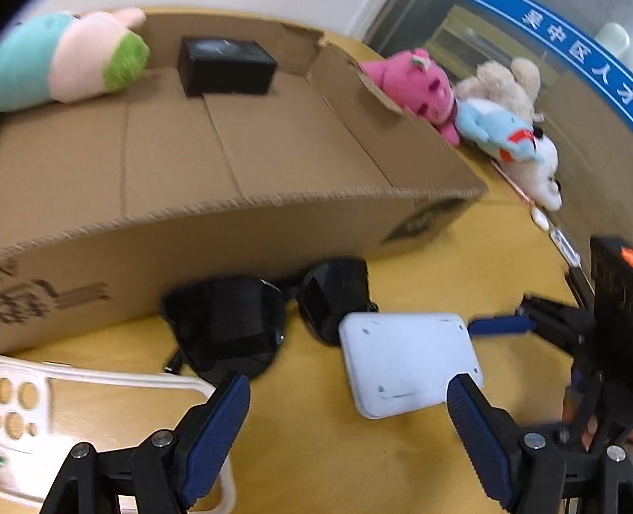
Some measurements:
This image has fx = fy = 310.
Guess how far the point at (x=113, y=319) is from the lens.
14.1cm from the camera.
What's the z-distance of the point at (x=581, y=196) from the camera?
51.1cm, roughly.
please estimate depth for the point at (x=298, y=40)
That's 37.0cm.
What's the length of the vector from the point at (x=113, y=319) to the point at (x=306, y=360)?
12.0cm or so.
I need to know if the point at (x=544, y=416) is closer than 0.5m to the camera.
yes
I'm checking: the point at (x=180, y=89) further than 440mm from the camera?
no
